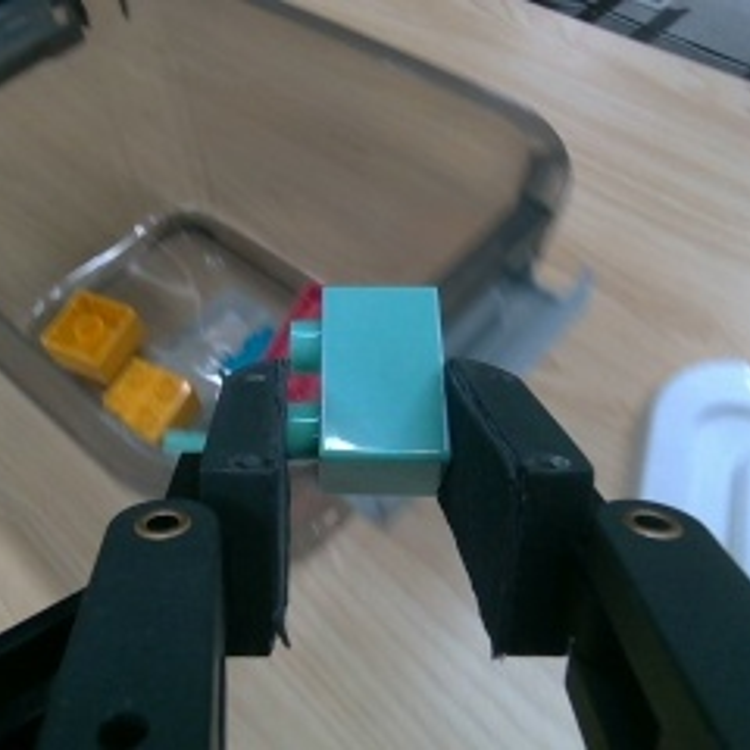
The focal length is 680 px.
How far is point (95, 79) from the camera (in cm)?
30.5
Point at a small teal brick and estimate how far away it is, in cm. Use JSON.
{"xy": [382, 451], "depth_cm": 9.2}
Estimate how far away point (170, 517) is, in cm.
7.1
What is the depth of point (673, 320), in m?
0.314
